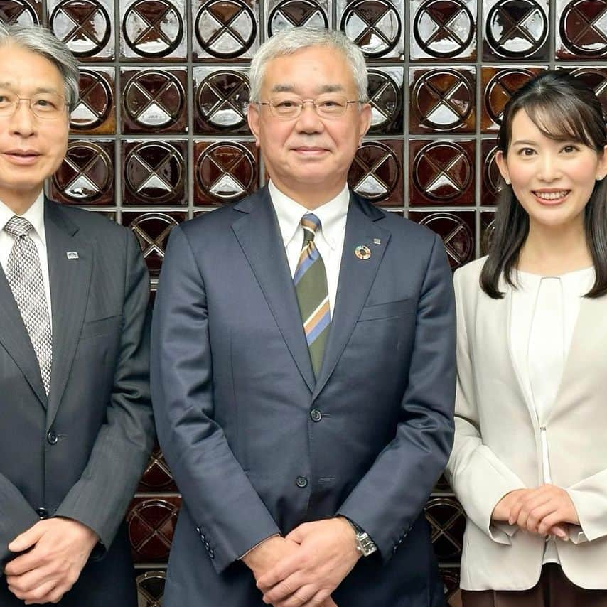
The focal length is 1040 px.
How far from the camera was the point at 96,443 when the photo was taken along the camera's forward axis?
222cm

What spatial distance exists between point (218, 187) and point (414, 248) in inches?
33.6

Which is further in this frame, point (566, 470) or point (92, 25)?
point (92, 25)

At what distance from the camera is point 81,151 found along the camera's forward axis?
2987 mm

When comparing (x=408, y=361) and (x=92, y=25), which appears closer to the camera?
(x=408, y=361)

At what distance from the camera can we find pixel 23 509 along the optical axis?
2.10 metres

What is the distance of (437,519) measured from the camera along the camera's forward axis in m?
3.08

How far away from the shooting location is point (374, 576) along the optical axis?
222 cm

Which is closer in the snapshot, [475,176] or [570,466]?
[570,466]

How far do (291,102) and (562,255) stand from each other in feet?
2.28

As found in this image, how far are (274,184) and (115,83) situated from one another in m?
0.85

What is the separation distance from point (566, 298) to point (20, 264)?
119 centimetres

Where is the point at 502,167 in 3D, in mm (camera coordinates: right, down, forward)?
(460, -314, 2384)

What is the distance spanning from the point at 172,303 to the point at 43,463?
0.43m

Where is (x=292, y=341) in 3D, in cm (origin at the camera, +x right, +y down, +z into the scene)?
(-2, 8, 219)

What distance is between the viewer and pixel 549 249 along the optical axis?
2.34 metres

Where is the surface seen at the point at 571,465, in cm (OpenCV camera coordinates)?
(57, 35, 222)

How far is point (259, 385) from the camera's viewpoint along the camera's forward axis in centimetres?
219

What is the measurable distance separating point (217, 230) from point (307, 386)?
410 mm

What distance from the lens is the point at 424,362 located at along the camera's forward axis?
2.25 meters

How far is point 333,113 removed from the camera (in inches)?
89.7
